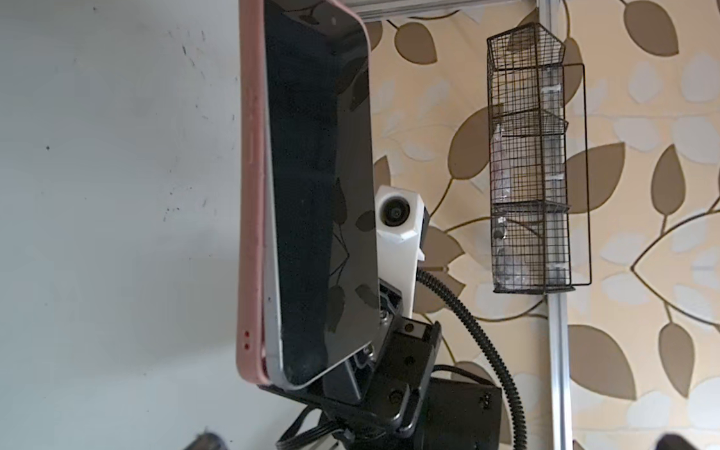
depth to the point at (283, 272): 0.16 m
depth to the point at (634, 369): 0.64 m
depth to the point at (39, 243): 0.38 m
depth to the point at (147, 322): 0.46 m
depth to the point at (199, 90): 0.53 m
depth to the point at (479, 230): 0.76 m
